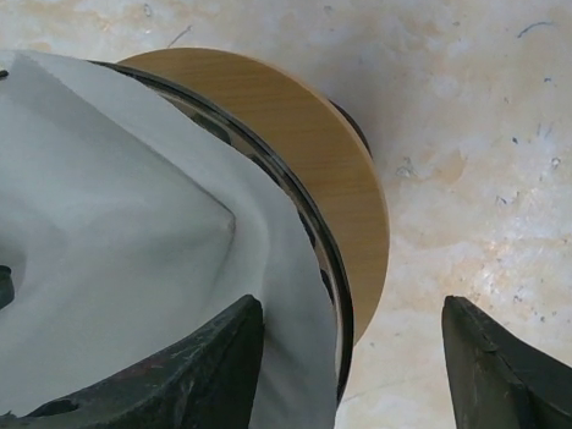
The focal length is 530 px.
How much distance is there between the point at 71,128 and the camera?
119 mm

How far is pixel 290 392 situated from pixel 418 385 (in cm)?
22.4

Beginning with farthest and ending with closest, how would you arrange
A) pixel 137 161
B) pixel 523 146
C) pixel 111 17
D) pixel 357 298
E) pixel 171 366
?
pixel 111 17
pixel 523 146
pixel 357 298
pixel 137 161
pixel 171 366

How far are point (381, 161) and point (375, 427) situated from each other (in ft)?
0.579

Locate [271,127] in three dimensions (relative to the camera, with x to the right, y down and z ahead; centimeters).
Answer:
(-0.3, -2.6, 16.1)

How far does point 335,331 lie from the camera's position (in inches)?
4.72

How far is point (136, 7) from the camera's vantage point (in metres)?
0.311

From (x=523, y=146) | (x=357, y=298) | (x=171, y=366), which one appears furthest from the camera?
(x=523, y=146)

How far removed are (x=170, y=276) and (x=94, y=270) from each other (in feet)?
0.059

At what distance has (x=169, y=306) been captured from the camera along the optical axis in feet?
0.469

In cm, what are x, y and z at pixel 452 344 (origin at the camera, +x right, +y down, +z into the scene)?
(4.2, 3.3, 12.8)

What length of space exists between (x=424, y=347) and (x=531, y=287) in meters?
0.075

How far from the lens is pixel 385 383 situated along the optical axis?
0.331 m

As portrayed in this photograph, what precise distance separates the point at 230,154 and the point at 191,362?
4.1 centimetres

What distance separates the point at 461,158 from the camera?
286 mm

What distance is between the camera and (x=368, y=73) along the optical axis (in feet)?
0.946

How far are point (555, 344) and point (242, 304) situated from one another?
0.248 metres

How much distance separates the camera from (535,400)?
0.231 ft

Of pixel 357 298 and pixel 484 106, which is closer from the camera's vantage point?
pixel 357 298

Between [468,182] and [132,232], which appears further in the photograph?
[468,182]

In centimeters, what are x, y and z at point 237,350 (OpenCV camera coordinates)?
(-1.0, 3.0, 11.8)

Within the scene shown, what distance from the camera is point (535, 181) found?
0.915 feet

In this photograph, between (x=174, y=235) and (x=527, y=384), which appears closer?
(x=527, y=384)
